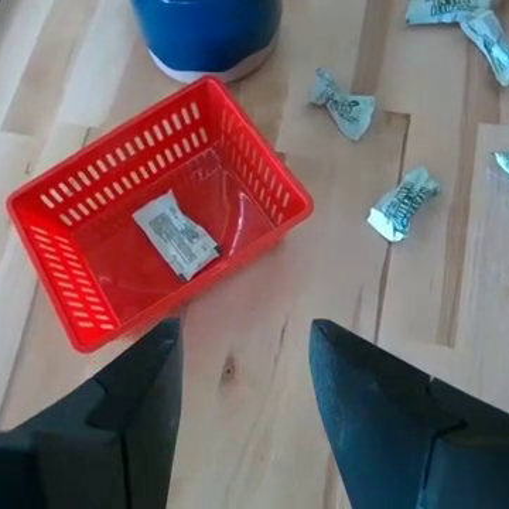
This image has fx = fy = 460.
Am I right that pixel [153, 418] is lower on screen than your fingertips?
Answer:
Yes.
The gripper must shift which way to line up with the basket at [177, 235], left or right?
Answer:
Left!
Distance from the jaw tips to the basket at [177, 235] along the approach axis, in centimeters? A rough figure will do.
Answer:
About 20 cm, forward only.
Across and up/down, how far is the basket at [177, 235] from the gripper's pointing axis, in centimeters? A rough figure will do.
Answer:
Move 3 cm left and 3 cm down.
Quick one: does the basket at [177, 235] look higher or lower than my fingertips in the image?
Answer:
In the image, the basket at [177, 235] appears higher than the fingertips.
